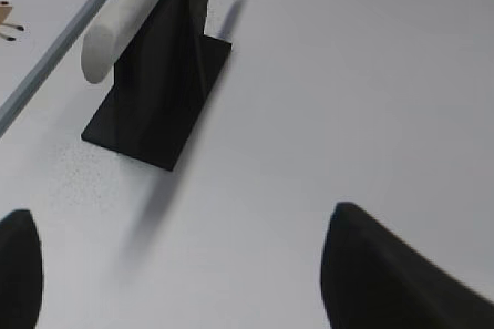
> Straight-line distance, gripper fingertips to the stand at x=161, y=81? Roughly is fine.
29 centimetres
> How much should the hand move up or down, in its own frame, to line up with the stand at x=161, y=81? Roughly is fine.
down: 5 centimetres
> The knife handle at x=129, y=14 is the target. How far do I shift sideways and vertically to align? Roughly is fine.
left: 3 centimetres, then up: 1 centimetre
